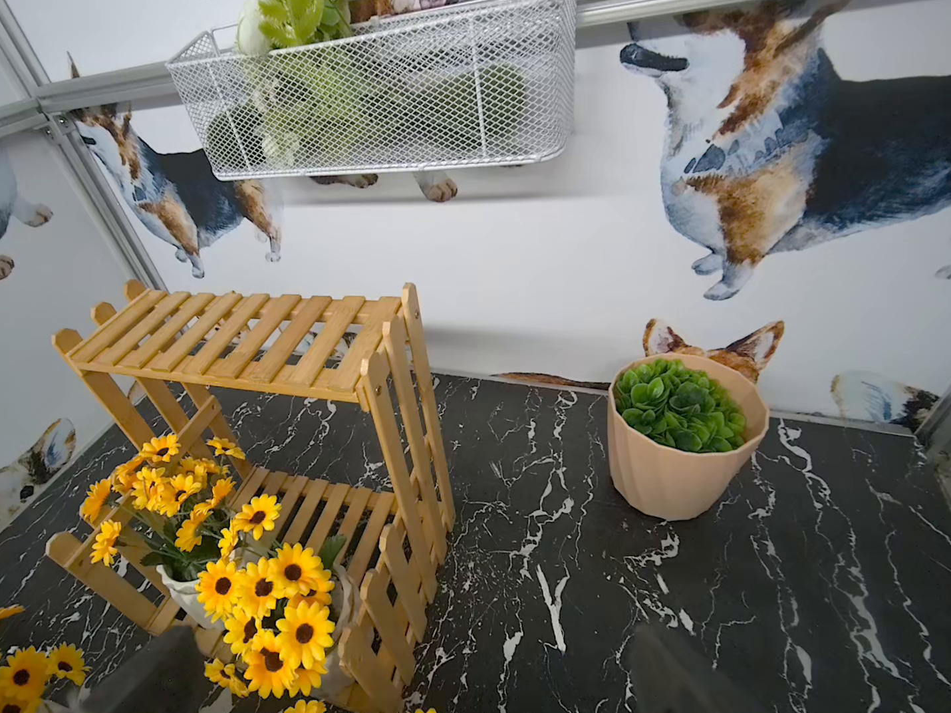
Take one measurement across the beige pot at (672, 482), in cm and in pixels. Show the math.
Real size ≈ 16.2 cm
Opposite edges: (626, 498), (719, 364)
Size in pixels = sqrt((719 - 626)^2 + (498 - 364)^2) = 163 px
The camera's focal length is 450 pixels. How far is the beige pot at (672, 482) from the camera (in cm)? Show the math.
Depth = focal length * real size / size in pixels = 450 * 16.2 / 163 = 44.7 cm
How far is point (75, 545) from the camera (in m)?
0.401
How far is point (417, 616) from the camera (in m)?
0.421
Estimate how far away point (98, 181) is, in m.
0.754
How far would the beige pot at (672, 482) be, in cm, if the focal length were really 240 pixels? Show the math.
Depth = focal length * real size / size in pixels = 240 * 16.2 / 163 = 23.9 cm
